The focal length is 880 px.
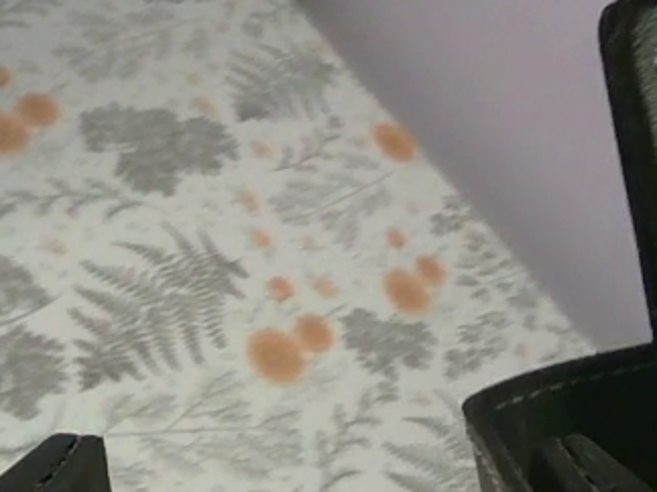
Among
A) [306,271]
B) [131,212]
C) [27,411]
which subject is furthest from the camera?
[306,271]

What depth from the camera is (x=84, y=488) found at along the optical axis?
9.2cm

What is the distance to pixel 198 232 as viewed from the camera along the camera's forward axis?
24.61 inches

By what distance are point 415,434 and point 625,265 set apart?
1.003 ft

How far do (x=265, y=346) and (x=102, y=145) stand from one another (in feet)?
0.61

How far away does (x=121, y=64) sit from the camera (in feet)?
2.25

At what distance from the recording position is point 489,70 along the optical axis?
0.83m

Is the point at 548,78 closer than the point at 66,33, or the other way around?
the point at 66,33

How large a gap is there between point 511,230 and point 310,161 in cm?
21.5

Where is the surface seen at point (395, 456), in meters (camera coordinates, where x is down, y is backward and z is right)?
(0.138, -0.600, 0.044)

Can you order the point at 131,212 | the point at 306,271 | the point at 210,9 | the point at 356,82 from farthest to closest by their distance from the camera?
the point at 356,82
the point at 210,9
the point at 306,271
the point at 131,212

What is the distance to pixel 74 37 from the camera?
2.215 feet

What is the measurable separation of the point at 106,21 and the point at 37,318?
0.962 ft

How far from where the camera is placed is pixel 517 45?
0.81m

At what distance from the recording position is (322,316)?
63.9cm

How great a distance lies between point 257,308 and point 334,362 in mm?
66

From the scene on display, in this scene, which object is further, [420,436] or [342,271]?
[342,271]

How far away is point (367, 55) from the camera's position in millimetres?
913

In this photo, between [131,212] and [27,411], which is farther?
[131,212]

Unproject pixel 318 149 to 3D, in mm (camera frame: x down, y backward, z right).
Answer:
(-83, -750, -9)

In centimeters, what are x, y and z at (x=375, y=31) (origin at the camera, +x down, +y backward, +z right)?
(-22.3, -90.0, 4.8)

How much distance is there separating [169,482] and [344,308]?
0.662 feet

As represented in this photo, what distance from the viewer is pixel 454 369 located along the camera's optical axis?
0.68 m
